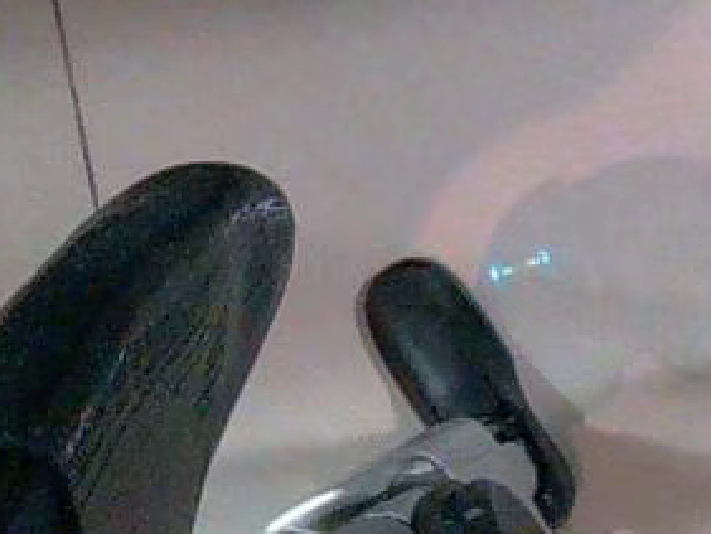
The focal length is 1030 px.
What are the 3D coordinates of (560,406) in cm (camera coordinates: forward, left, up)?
(66.2, -13.3, -9.1)

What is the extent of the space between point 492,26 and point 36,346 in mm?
594

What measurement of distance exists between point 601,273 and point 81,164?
0.341 metres

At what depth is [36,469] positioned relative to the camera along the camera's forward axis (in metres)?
0.066

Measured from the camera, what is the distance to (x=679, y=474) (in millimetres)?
655

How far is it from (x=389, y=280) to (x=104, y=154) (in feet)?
0.658

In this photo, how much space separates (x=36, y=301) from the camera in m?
0.077

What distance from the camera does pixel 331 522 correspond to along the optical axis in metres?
0.357

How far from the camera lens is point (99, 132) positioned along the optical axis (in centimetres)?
67.8

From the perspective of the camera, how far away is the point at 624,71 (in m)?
0.628

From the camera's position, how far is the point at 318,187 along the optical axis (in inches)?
26.19

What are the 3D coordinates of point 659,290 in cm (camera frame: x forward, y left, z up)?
(64.3, -19.5, -1.7)

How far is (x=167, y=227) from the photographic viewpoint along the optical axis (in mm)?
86

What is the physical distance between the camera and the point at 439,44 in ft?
2.103

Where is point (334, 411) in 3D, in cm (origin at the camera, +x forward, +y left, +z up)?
(68.4, 1.2, -9.4)

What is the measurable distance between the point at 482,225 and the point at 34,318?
0.590 metres

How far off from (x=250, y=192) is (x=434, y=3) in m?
0.563
